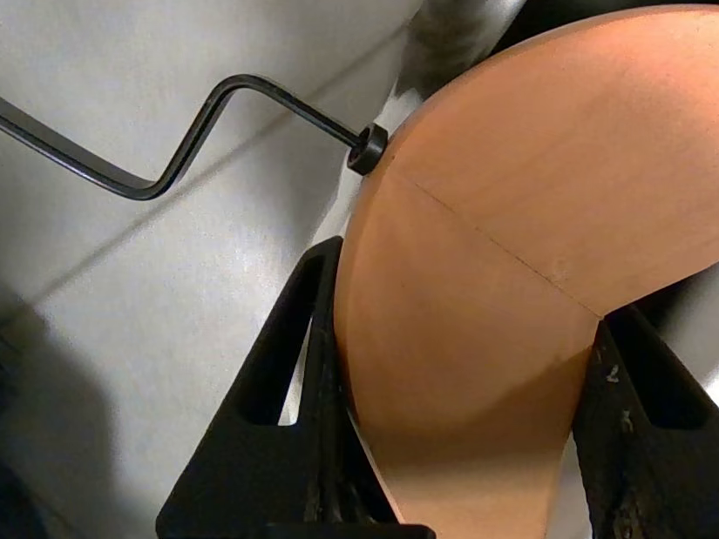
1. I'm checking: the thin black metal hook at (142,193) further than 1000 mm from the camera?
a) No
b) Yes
a
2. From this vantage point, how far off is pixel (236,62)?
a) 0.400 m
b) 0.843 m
a
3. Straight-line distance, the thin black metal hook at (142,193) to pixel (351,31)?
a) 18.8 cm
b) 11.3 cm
a
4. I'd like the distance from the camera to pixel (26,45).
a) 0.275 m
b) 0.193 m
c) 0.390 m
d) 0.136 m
c
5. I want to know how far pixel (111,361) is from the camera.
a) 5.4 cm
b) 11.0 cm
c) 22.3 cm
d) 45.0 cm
d
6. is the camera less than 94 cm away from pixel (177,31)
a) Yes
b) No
a
